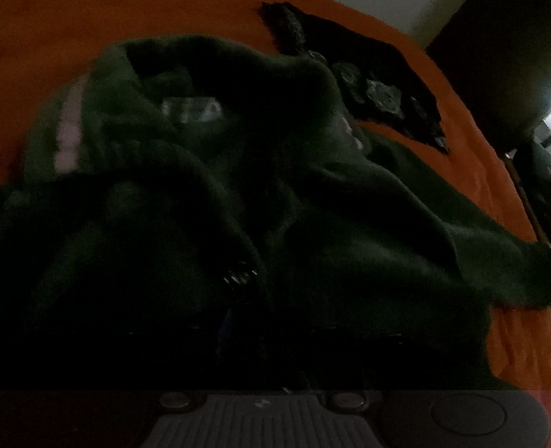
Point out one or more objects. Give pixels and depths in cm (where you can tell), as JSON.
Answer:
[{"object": "orange sheet", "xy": [19, 68]}, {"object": "dark green jacket", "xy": [304, 222], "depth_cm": 21.5}, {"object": "black garment", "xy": [376, 76], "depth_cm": 38.1}]

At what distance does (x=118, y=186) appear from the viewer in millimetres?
161

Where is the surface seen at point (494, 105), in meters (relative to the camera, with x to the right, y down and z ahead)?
(0.823, -0.456, 0.811)

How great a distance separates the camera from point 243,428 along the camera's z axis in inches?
2.06

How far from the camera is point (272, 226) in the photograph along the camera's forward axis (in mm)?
199

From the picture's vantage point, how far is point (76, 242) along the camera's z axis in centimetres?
13.0

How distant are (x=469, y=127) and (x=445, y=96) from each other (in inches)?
3.68

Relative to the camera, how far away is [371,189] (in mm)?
237

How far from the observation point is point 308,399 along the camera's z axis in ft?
0.209

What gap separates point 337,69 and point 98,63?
0.284 metres

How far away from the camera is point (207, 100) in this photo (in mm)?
233

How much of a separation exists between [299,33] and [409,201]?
28.2cm

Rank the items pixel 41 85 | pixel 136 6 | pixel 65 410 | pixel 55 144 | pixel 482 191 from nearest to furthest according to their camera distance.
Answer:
pixel 65 410
pixel 55 144
pixel 41 85
pixel 136 6
pixel 482 191

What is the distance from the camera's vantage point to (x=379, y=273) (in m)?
0.208

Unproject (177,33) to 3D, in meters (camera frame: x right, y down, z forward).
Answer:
(-0.115, -0.232, 0.287)

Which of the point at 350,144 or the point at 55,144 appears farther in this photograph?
the point at 350,144

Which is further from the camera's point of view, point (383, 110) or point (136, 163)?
point (383, 110)
